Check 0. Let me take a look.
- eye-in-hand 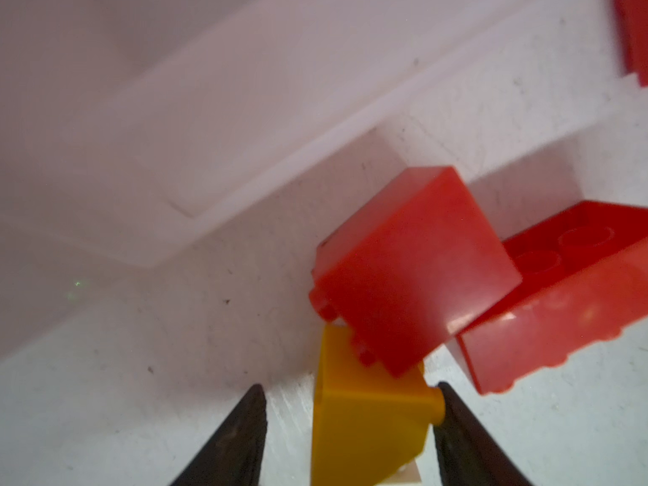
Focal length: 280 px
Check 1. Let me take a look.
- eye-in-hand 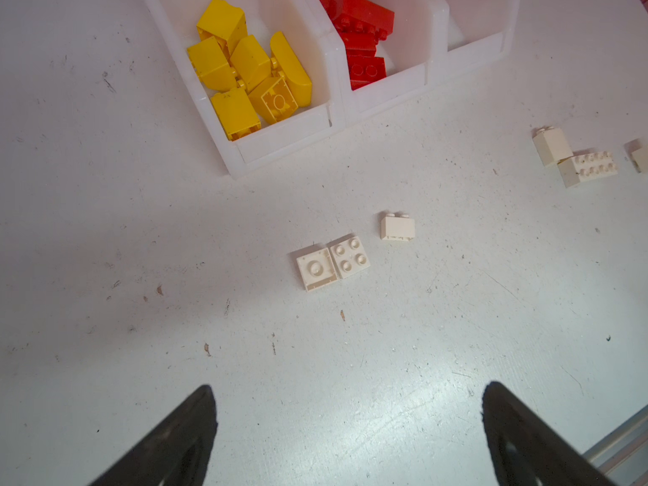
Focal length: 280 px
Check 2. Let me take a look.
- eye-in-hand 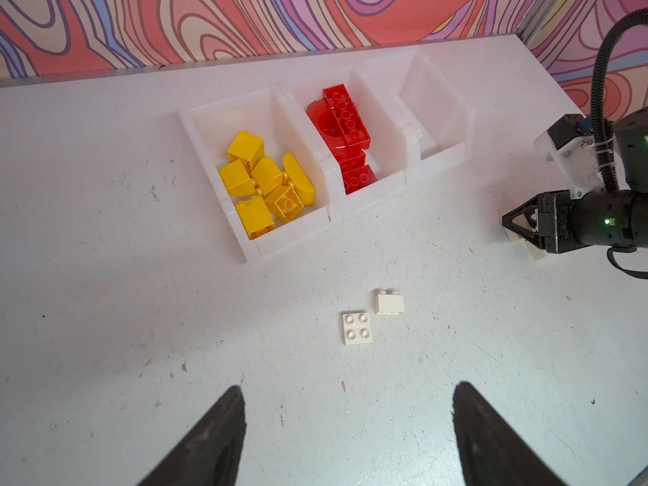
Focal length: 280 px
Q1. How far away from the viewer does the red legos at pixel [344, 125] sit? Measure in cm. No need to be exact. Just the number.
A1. 39

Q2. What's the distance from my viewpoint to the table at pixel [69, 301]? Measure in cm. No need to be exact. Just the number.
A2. 32

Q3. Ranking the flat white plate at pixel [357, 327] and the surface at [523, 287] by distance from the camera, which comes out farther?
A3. surface at [523, 287]

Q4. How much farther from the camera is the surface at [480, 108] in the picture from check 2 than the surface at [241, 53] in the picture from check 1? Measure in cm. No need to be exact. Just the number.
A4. 23

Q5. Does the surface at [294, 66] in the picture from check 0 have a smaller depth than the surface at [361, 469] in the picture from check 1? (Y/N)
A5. Y

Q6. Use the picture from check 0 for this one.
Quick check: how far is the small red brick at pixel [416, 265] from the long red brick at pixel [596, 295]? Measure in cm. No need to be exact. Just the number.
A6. 5

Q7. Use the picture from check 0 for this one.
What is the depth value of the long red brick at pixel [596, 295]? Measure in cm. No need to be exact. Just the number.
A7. 6

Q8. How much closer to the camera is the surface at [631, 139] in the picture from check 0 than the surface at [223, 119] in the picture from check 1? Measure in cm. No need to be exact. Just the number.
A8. 18

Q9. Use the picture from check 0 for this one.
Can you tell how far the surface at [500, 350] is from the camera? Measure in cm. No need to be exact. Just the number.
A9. 7

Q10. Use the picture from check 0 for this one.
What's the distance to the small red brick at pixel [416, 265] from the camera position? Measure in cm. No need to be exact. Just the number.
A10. 6

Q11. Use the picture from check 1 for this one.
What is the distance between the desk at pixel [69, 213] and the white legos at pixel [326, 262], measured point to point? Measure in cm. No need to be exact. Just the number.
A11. 23

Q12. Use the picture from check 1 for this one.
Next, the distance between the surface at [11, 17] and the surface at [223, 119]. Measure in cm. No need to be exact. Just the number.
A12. 24

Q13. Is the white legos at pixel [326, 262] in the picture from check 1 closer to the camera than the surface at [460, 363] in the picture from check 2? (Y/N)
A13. Y

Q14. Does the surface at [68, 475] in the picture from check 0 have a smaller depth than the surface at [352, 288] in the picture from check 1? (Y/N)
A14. Y

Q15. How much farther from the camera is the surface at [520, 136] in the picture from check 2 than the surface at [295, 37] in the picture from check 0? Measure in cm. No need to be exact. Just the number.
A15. 43

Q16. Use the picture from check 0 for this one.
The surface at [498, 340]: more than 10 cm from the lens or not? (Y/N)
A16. N

